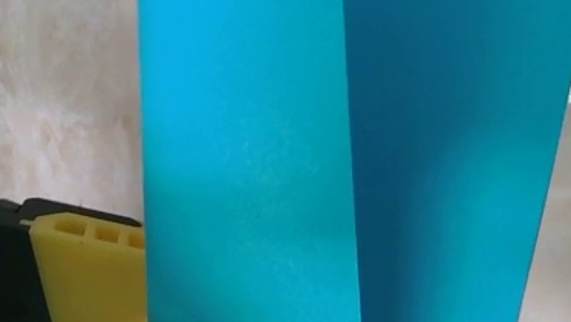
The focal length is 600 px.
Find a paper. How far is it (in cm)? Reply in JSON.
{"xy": [456, 45], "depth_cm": 11.9}
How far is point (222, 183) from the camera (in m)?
0.112
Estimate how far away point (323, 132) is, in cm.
10.4
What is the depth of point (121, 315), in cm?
18.3
